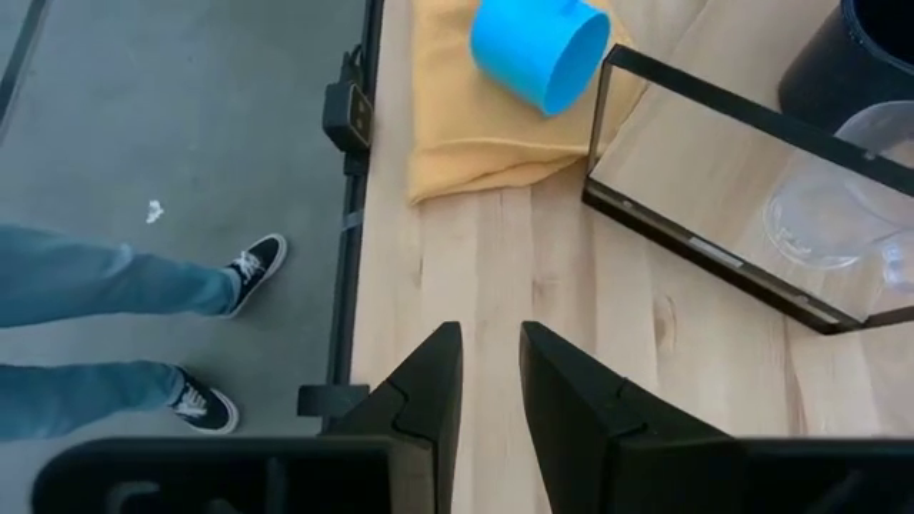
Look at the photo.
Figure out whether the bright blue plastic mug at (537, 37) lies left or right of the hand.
Right
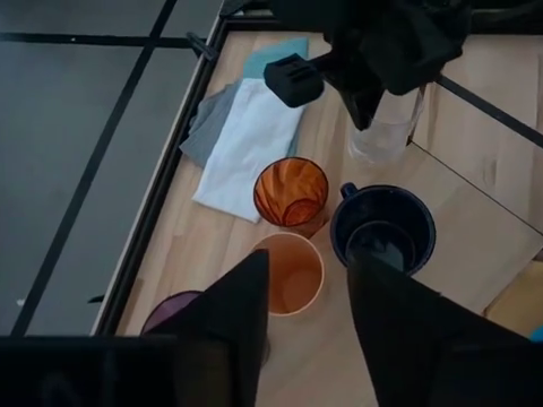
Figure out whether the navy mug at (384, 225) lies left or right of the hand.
Right
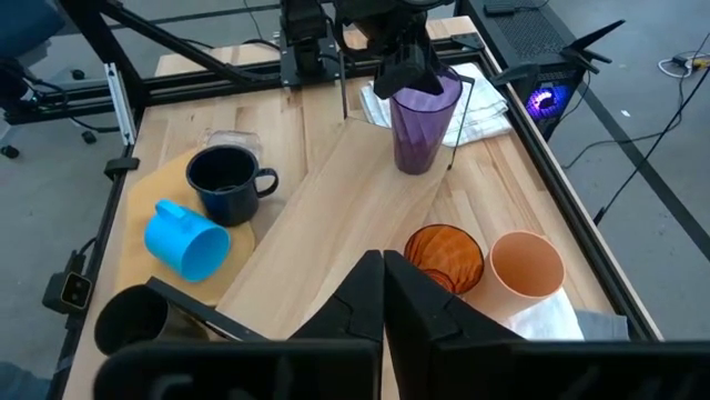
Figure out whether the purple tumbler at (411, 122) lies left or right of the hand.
Right
